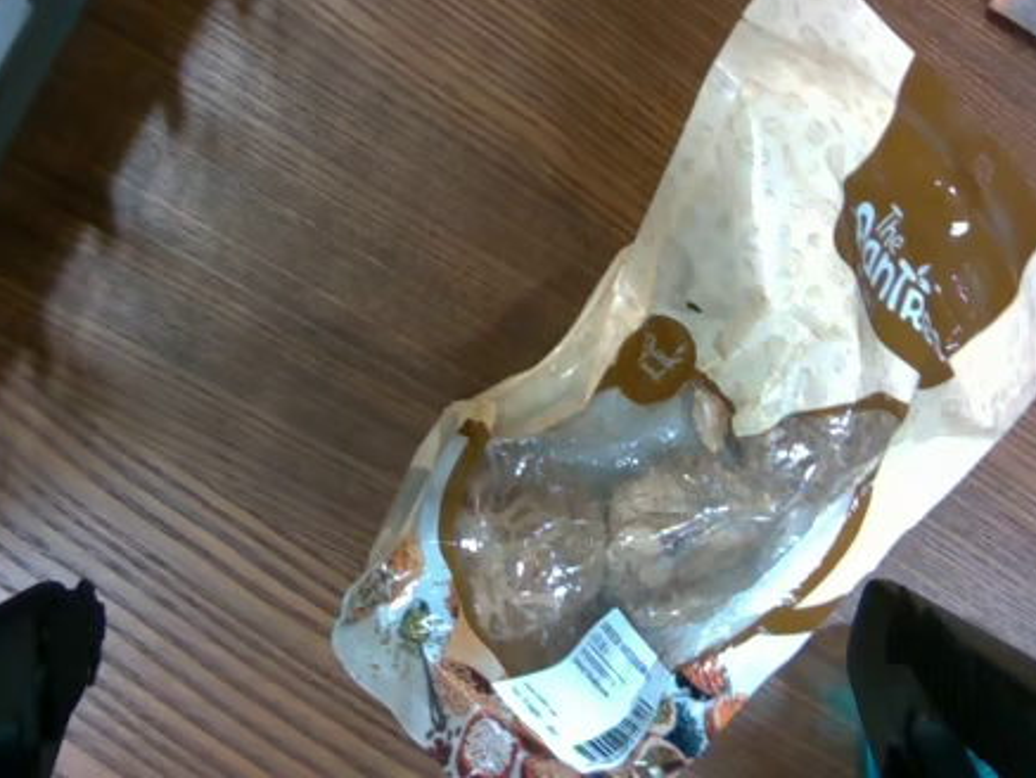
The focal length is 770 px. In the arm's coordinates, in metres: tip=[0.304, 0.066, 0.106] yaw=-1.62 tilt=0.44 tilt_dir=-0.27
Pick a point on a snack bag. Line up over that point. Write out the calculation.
Snack bag: pixel (653, 501)
Spot straight below the gripper: (429, 487)
Gap right in the picture: about 0.054 m
Gap up in the picture: about -0.004 m
Picture right, in the arm's axes = (cos(yaw), sin(yaw)) = (cos(-1.62), sin(-1.62)) = (-0.049, -0.999)
Picture up, in the arm's axes = (-sin(yaw), cos(yaw)) = (0.999, -0.049)
Move = gap right * picture right + gap up * picture up = 0.054 * (-0.049, -0.999) + (-0.004) * (0.999, -0.049) = (-0.007, -0.054) m
New position = tip + move = (0.304, 0.066) + (-0.007, -0.054) = (0.297, 0.012) m
Length of the move = sqrt((-0.007)^2 + (-0.054)^2) = 0.054 m
Lined up already (within 0.02 m)? 0.054 >= 0.02, so no
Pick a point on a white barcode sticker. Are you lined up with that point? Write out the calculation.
White barcode sticker: pixel (586, 703)
Spot straight below the gripper: (429, 487)
Gap right in the picture: about 0.041 m
Gap up in the picture: about -0.057 m
Picture right, in the arm's axes = (cos(yaw), sin(yaw)) = (cos(-1.62), sin(-1.62)) = (-0.049, -0.999)
Picture up, in the arm's axes = (-sin(yaw), cos(yaw)) = (0.999, -0.049)
Move = gap right * picture right + gap up * picture up = 0.041 * (-0.049, -0.999) + (-0.057) * (0.999, -0.049) = (-0.059, -0.038) m
New position = tip + move = (0.304, 0.066) + (-0.059, -0.038) = (0.245, 0.028) m
Length of the move = sqrt((-0.059)^2 + (-0.038)^2) = 0.070 m
Lined up (within 0.02 m)? 0.070 >= 0.02, so no
